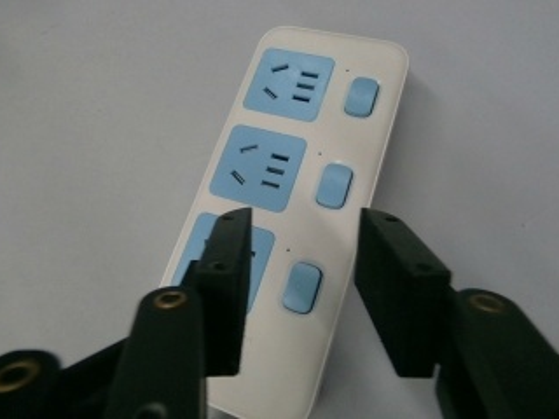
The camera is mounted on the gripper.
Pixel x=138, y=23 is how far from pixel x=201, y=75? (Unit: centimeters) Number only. 6.4
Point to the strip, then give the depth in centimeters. x=308, y=131, 16.0 cm
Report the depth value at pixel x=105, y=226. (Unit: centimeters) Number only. 19.4
